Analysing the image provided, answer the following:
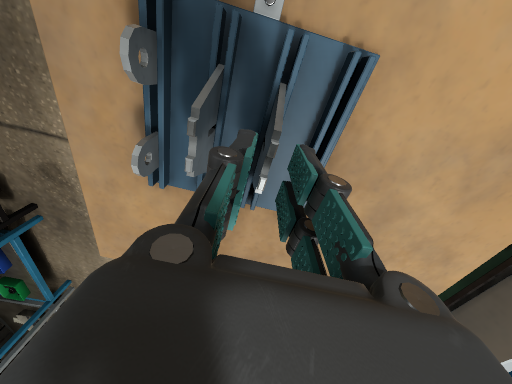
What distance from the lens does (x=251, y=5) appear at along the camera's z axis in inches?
6.48

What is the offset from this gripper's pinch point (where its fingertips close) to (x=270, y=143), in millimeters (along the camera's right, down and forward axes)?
(3, -28, 9)

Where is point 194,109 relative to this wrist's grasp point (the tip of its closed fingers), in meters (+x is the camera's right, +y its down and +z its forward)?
(-0.051, -0.051, 0.005)

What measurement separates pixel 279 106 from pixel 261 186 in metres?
0.07

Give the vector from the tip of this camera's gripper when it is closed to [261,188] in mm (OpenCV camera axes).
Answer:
(-3, 4, 28)

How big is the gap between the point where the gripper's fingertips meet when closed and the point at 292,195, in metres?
0.02

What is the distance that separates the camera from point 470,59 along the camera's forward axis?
177mm

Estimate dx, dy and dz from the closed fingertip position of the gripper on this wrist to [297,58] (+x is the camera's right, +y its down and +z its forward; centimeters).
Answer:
(2.8, -10.9, 3.6)

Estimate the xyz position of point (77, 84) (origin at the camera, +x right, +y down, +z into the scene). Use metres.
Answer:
(-0.191, -0.115, 0.204)

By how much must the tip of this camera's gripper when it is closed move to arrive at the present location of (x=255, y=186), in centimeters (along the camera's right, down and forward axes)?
(-0.8, 0.2, 4.6)

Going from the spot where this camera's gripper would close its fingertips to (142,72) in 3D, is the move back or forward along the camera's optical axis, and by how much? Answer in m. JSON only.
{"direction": "forward", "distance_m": 0.028}

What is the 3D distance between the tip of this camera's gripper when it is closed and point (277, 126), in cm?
4.4

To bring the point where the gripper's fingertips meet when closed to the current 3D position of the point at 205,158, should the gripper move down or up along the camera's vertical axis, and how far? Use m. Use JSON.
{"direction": "up", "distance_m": 0.027}

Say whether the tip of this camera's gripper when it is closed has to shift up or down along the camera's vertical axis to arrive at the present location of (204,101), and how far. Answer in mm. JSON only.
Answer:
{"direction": "up", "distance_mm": 59}

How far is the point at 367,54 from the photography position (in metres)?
0.17

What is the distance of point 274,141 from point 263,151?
44mm

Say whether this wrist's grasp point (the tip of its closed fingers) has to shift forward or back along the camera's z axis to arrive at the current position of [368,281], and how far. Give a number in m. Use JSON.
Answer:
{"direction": "back", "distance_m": 0.075}

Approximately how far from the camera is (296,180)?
11.5 cm

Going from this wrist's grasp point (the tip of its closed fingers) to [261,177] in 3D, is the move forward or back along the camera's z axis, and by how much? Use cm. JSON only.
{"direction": "forward", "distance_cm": 2.4}

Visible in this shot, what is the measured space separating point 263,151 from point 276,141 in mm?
43
